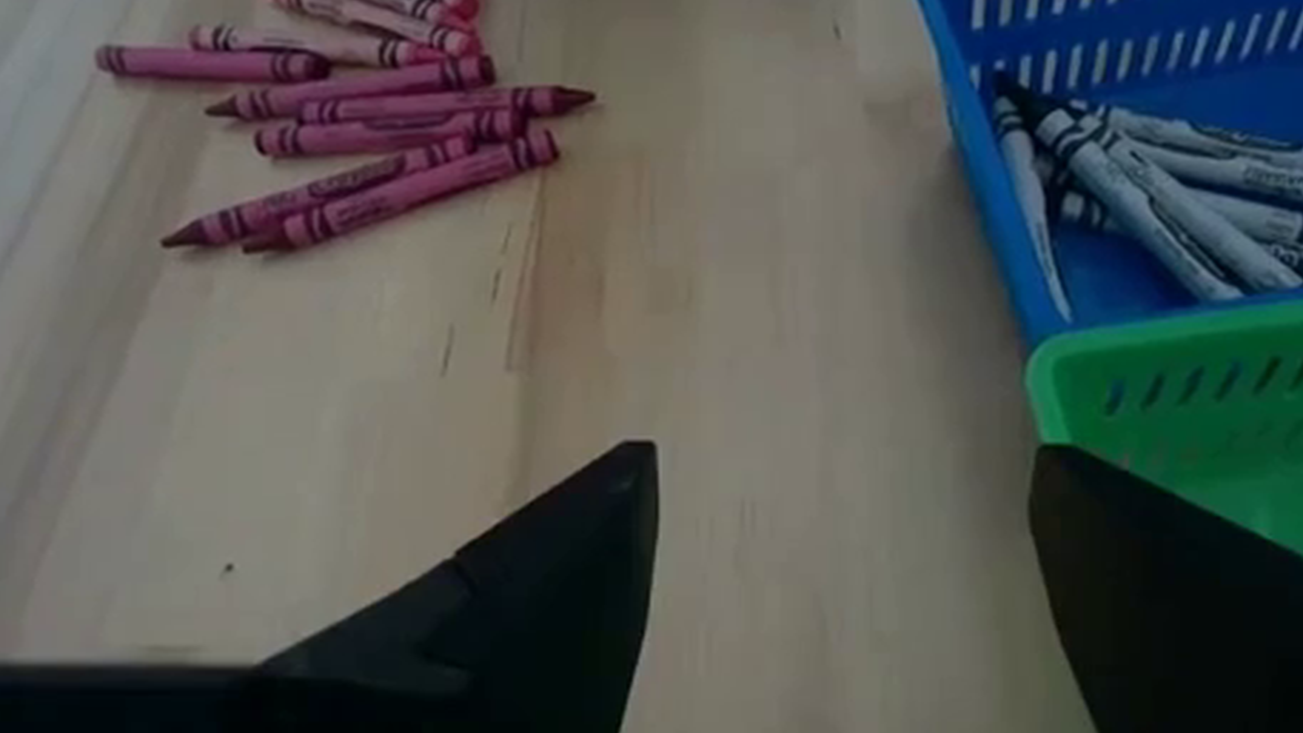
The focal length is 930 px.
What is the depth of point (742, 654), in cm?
19.4
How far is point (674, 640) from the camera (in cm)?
19.6
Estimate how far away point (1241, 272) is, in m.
0.21
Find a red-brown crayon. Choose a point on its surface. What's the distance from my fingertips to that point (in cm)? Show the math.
Where the fingertips would meet: pixel (855, 492), depth ≈ 11.0 cm
Red-brown crayon: pixel (329, 221), depth ≈ 25.7 cm
Ahead = object depth - fingertip depth = 25.7 - 11.0 = 14.7 cm
Right of the fingertips ≈ -13.3 cm
Down from the fingertips ≈ -5.0 cm
Total distance = √(ahead² + right² + down²) = √(14.7² + (-13.3)² + (-5.0)²) = 20.4 cm
